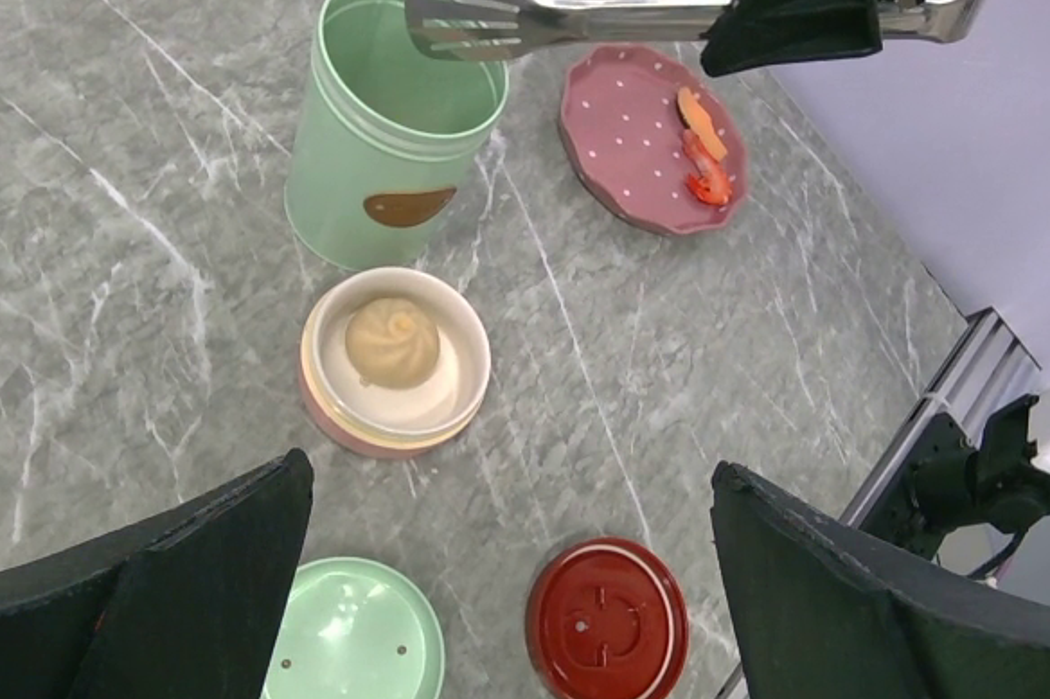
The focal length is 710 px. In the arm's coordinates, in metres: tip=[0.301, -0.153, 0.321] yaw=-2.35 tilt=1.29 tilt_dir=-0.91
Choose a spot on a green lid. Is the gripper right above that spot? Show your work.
Green lid: at (346, 667)
Spot straight below the gripper: (321, 599)
Offset right in the picture ≈ 0.019 m
Offset up in the picture ≈ -0.036 m
Picture right, in the arm's axes = (cos(yaw), sin(yaw)) = (cos(-2.35), sin(-2.35)) = (-0.703, -0.711)
Picture up, in the arm's axes = (-sin(yaw), cos(yaw)) = (0.711, -0.703)
Move = offset right × picture right + offset up × picture up = 0.019 × (-0.703, -0.711) + (-0.036) × (0.711, -0.703) = (-0.039, 0.012) m
Target = tip + move = (0.301, -0.153) + (-0.039, 0.012) = (0.262, -0.141) m
Distance to move = √((-0.039)² + 0.012²) = 0.041 m
Lined up (within 0.02 m)? 0.041 ≥ 0.02, so no
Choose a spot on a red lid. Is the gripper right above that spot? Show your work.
Red lid: at (610, 628)
Spot straight below the gripper: (321, 599)
Offset right in the picture ≈ 0.194 m
Offset up in the picture ≈ -0.008 m
Picture right, in the arm's axes = (cos(yaw), sin(yaw)) = (cos(-2.35), sin(-2.35)) = (-0.703, -0.711)
Picture up, in the arm's axes = (-sin(yaw), cos(yaw)) = (0.711, -0.703)
Move = offset right × picture right + offset up × picture up = 0.194 × (-0.703, -0.711) + (-0.008) × (0.711, -0.703) = (-0.142, -0.132) m
Target = tip + move = (0.301, -0.153) + (-0.142, -0.132) = (0.159, -0.285) m
Distance to move = √((-0.142)² + (-0.132)²) = 0.194 m
Lined up (within 0.02 m)? 0.194 ≥ 0.02, so no
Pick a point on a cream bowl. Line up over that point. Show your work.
Cream bowl: at (432, 399)
Spot straight below the gripper: (321, 599)
Offset right in the picture ≈ 0.053 m
Offset up in the picture ≈ 0.127 m
Picture right, in the arm's axes = (cos(yaw), sin(yaw)) = (cos(-2.35), sin(-2.35)) = (-0.703, -0.711)
Picture up, in the arm's axes = (-sin(yaw), cos(yaw)) = (0.711, -0.703)
Move = offset right × picture right + offset up × picture up = 0.053 × (-0.703, -0.711) + 0.127 × (0.711, -0.703) = (0.053, -0.127) m
Target = tip + move = (0.301, -0.153) + (0.053, -0.127) = (0.354, -0.280) m
Distance to move = √(0.053² + (-0.127)²) = 0.138 m
Lined up already (within 0.02 m)? 0.138 ≥ 0.02, so no
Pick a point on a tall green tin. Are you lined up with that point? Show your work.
Tall green tin: at (392, 128)
Spot straight below the gripper: (321, 599)
Offset right in the picture ≈ -0.011 m (measured parallel to the ground, though from here the point appears right of the landing spot)
Offset up in the picture ≈ 0.216 m
Picture right, in the arm's axes = (cos(yaw), sin(yaw)) = (cos(-2.35), sin(-2.35)) = (-0.703, -0.711)
Picture up, in the arm's axes = (-sin(yaw), cos(yaw)) = (0.711, -0.703)
Move = offset right × picture right + offset up × picture up = -0.011 × (-0.703, -0.711) + 0.216 × (0.711, -0.703) = (0.161, -0.144) m
Target = tip + move = (0.301, -0.153) + (0.161, -0.144) = (0.462, -0.297) m
Distance to move = √(0.161² + (-0.144)²) = 0.216 m
Lined up (within 0.02 m)? 0.216 ≥ 0.02, so no
